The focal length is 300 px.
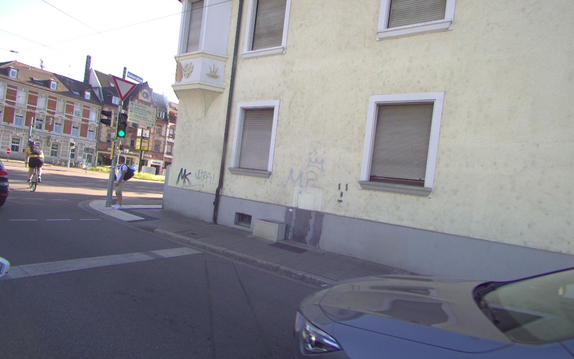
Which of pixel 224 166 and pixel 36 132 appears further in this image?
pixel 36 132

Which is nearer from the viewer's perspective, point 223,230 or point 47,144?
point 223,230

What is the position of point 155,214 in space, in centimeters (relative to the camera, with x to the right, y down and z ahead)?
(-420, 109, 950)

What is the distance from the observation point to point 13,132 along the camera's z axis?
44.9 meters

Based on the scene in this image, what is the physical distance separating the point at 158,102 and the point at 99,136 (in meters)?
16.8

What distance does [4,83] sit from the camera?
1722 inches

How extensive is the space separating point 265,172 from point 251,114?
1.91m

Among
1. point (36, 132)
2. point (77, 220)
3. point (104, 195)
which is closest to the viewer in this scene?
point (77, 220)

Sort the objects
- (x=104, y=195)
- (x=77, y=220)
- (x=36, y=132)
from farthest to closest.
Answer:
(x=36, y=132) > (x=104, y=195) > (x=77, y=220)

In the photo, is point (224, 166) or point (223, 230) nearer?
point (223, 230)

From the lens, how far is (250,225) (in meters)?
8.52

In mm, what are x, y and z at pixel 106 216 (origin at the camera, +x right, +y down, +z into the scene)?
(-5274, 1046, 8722)

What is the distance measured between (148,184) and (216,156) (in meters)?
20.3

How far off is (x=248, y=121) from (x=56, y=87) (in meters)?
55.9

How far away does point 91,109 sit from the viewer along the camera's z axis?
2114 inches

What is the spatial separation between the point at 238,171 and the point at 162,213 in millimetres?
3282

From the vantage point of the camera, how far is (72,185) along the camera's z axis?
1610cm

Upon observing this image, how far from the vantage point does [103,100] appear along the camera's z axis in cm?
5533

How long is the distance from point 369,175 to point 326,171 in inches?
41.4

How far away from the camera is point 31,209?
26.6ft

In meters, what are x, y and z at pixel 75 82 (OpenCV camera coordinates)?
(-38.75, -17.12, 55.26)

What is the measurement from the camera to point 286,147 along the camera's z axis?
26.1 ft

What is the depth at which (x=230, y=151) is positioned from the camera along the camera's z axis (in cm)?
901
